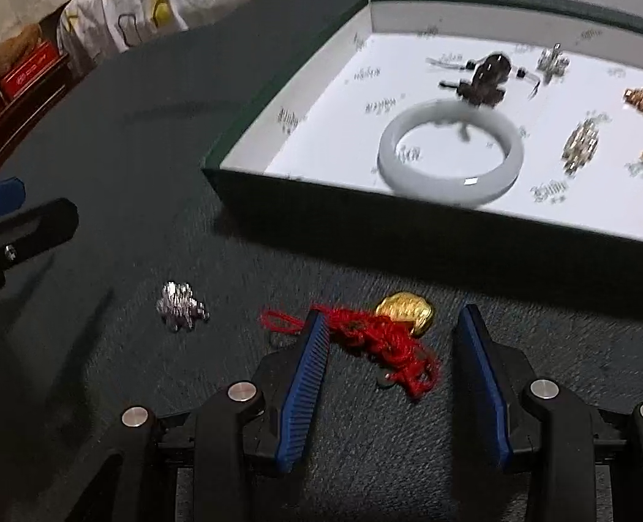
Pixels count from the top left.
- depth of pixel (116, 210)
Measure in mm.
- Approximately 214 millimetres
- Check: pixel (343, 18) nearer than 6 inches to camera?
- No
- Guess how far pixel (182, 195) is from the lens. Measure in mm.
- Approximately 203 millimetres
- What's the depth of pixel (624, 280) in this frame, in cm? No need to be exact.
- Approximately 10 centimetres
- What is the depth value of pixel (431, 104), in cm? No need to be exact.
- Approximately 18 centimetres
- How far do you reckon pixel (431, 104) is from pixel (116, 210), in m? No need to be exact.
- Approximately 0.20 metres
